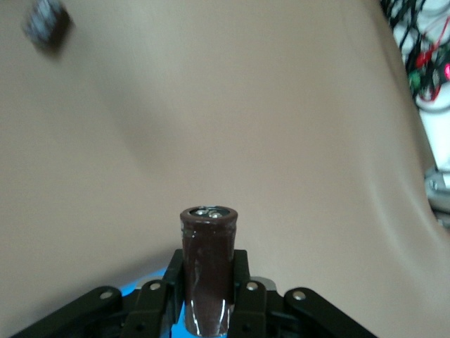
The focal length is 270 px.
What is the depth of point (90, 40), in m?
0.316
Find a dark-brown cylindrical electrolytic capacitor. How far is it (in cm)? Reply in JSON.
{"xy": [209, 271], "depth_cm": 13.2}
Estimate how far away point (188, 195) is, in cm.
34.6
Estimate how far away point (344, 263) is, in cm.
38.5
